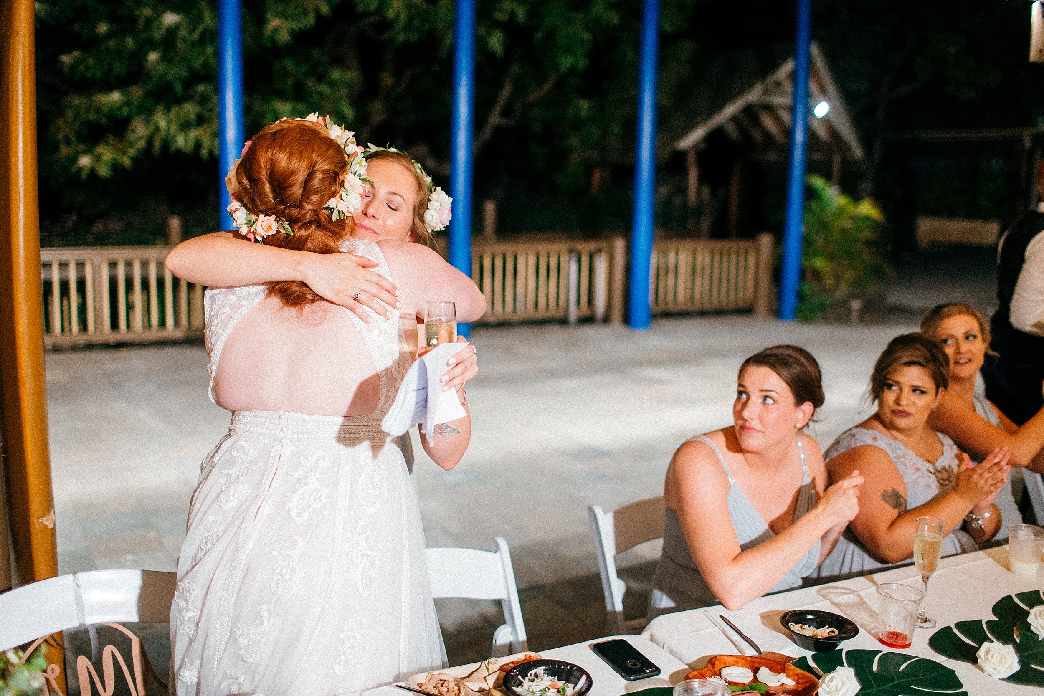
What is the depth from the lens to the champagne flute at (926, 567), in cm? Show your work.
Edges: (929, 516), (921, 628)
Actual size across the line of sight ≈ 27.2 cm
Size in the image = √((929 - 921)² + (628 - 516)²) = 112 px
Focal length ≈ 940 px
Distance from the camera = focal length × actual size / size in the image = 940 × 27.2 / 112 = 228.3 cm
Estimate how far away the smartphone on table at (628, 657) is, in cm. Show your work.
Edges: (589, 645), (660, 673)
Actual size across the line of sight ≈ 15.7 cm
Size in the image = √((660 - 589)² + (673 - 645)²) = 76 px
Distance from the camera = focal length × actual size / size in the image = 940 × 15.7 / 76 = 194.2 cm
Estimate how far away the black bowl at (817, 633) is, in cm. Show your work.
Edges: (780, 618), (857, 634)
Actual size across the line of sight ≈ 17.6 cm
Size in the image = √((857 - 780)² + (634 - 618)²) = 79 px
Distance from the camera = focal length × actual size / size in the image = 940 × 17.6 / 79 = 209.4 cm
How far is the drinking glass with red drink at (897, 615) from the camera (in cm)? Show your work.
Edges: (899, 583), (899, 648)
Actual size across the line of sight ≈ 14.1 cm
Size in the image = 648 - 583 = 65 px
Distance from the camera = focal length × actual size / size in the image = 940 × 14.1 / 65 = 203.9 cm
